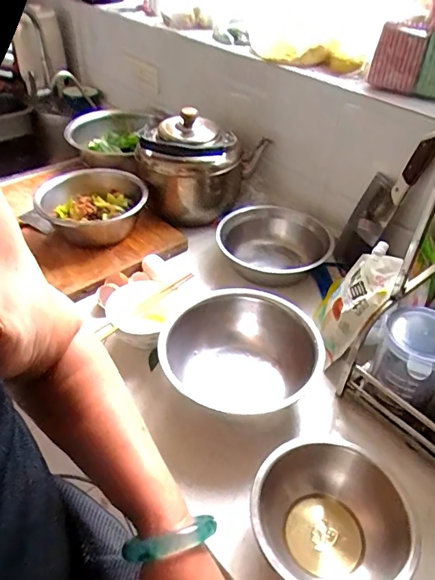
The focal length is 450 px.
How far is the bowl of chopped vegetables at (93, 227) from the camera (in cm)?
96.0
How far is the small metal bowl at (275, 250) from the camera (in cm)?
91.0
